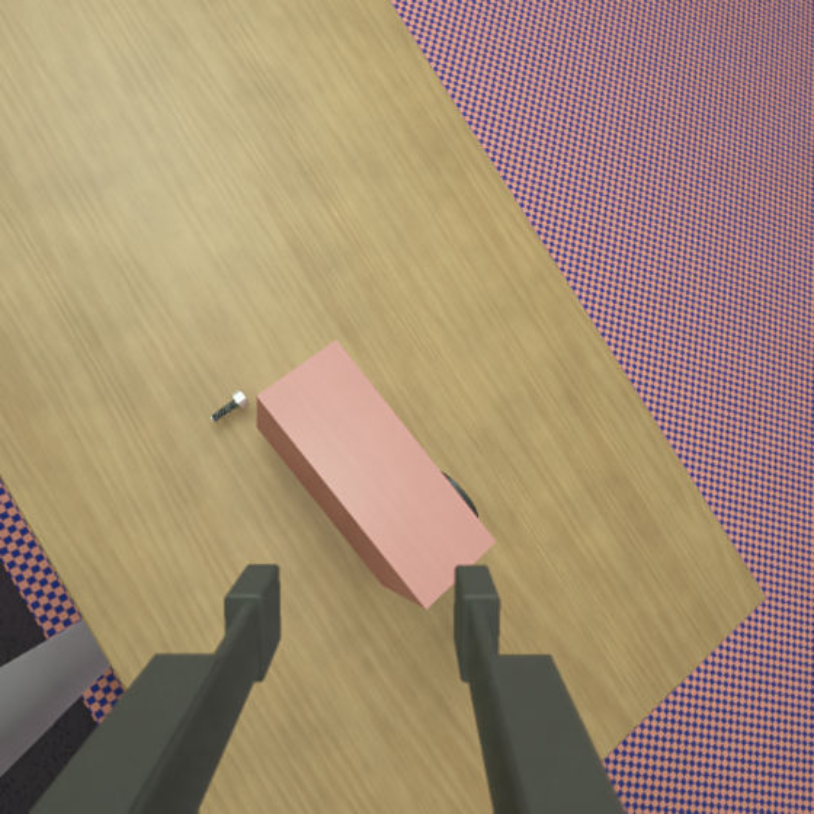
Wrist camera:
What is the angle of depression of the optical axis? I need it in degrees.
71
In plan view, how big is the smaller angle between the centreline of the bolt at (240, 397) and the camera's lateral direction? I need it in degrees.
40
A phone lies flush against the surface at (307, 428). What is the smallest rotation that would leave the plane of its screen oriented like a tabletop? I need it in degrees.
0
